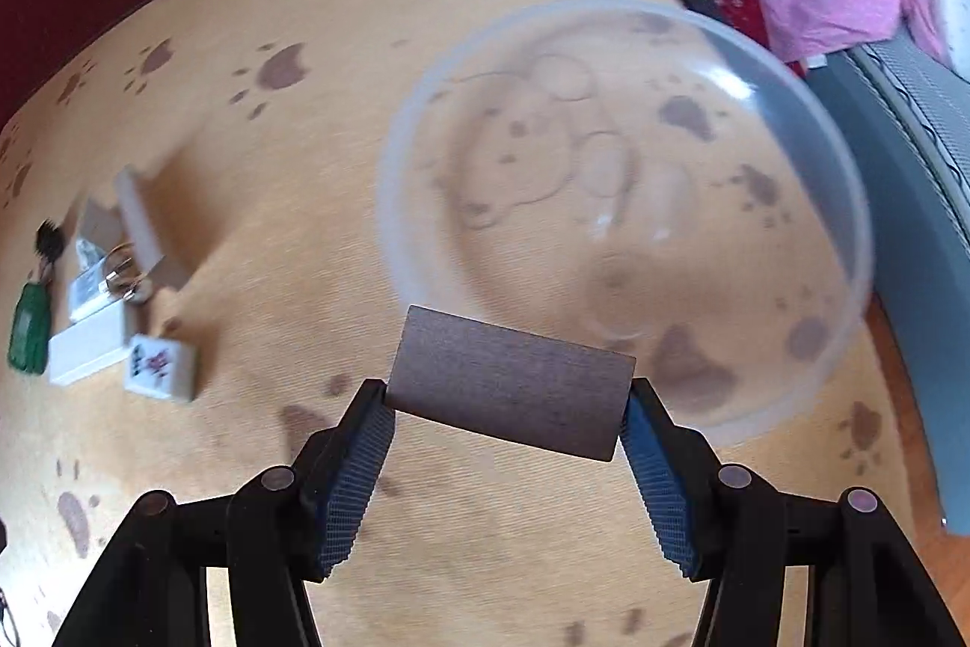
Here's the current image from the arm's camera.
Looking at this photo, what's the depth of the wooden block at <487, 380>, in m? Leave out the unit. 0.111
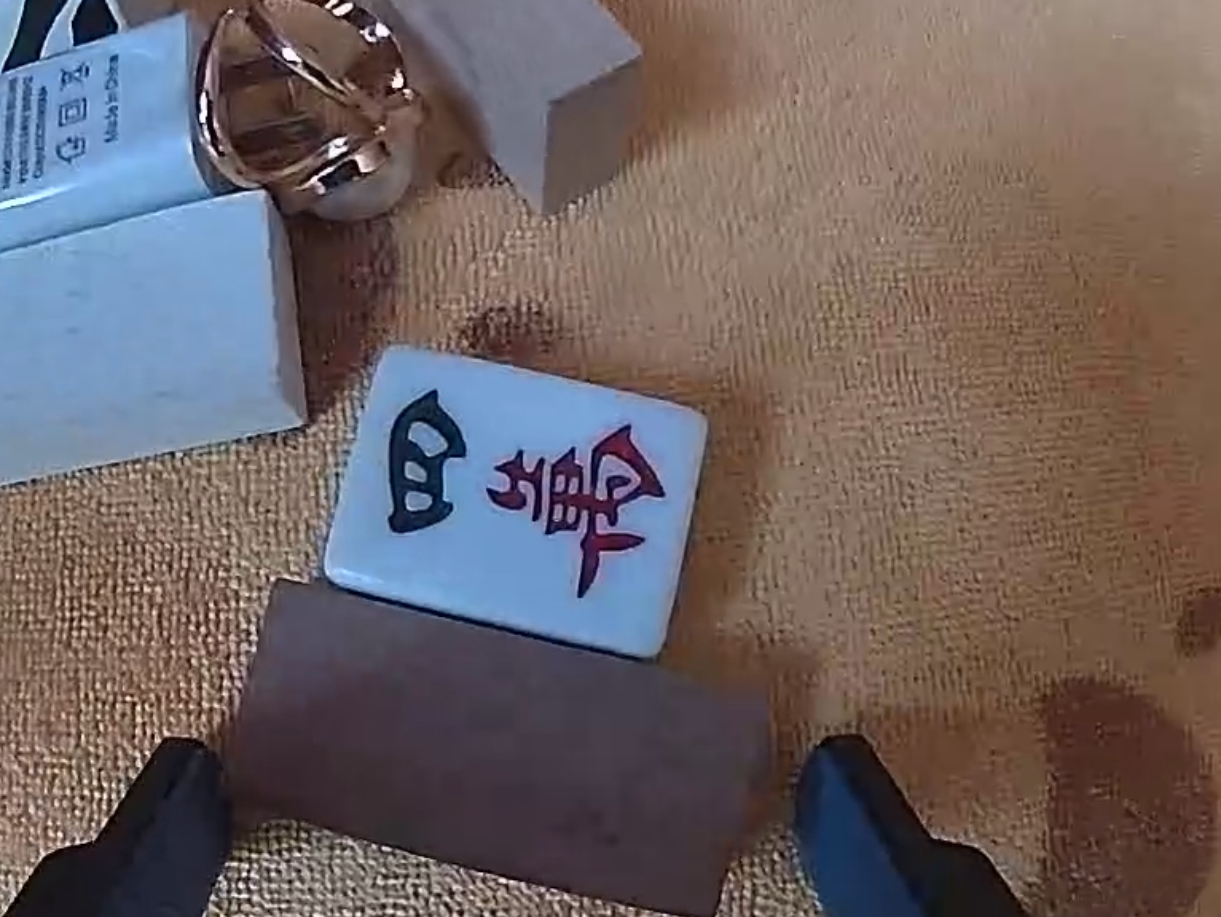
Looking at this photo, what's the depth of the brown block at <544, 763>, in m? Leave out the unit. 0.108
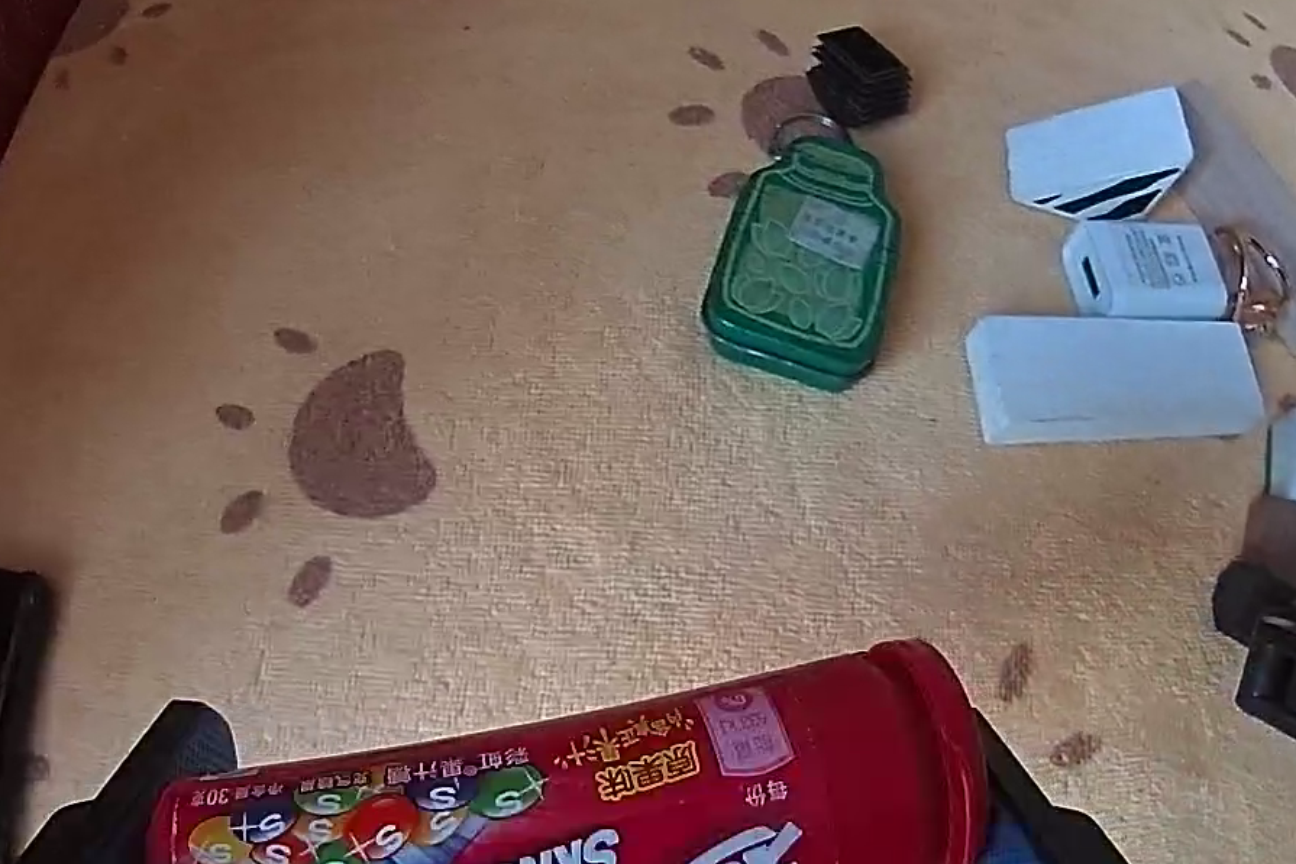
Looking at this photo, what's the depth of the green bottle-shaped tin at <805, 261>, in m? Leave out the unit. 0.208
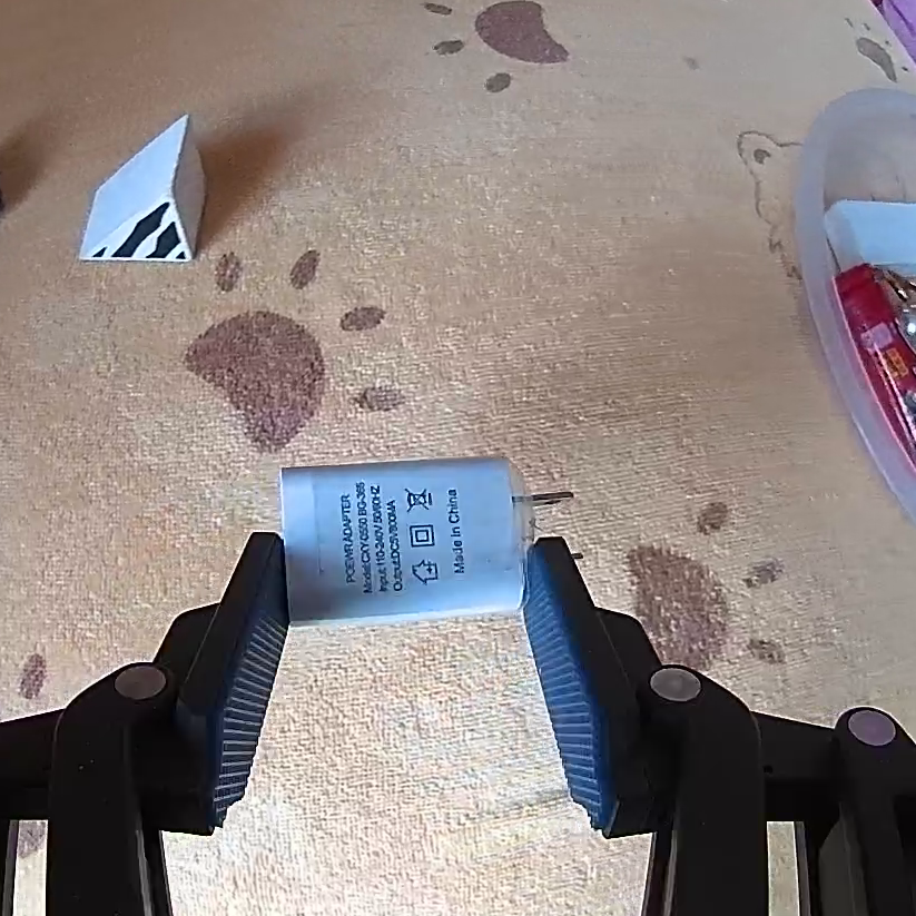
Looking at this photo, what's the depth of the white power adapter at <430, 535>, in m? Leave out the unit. 0.118
